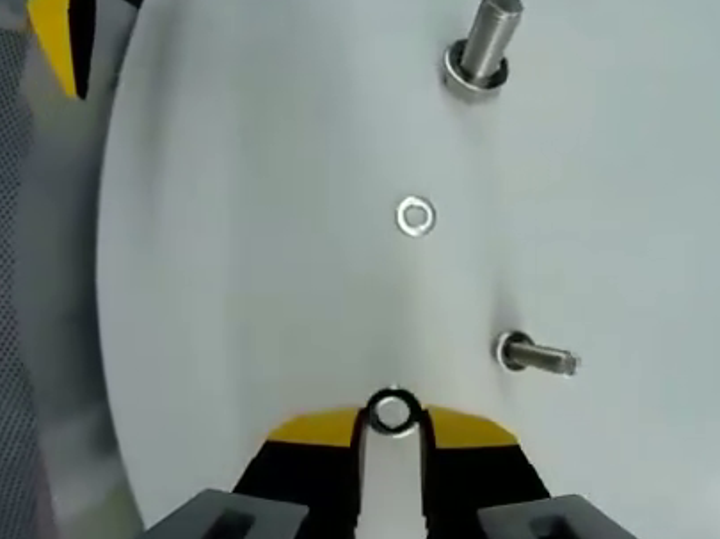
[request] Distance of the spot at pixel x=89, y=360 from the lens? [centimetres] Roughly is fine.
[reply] Roughly 19 cm.
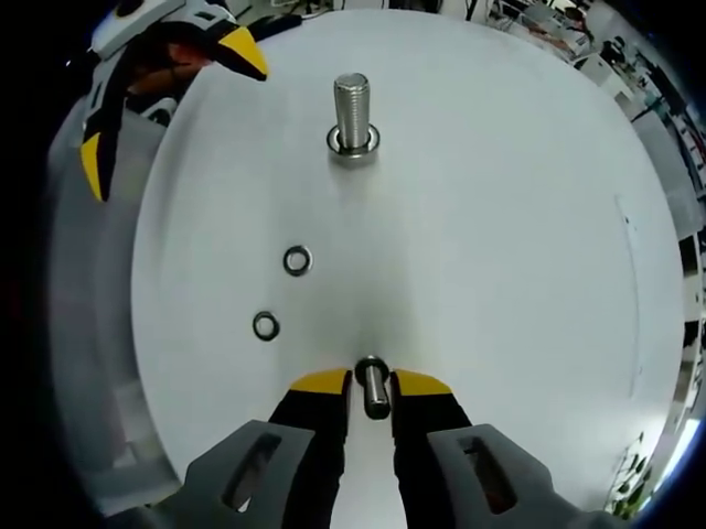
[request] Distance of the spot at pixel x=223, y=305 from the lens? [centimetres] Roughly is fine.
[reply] Roughly 14 cm.
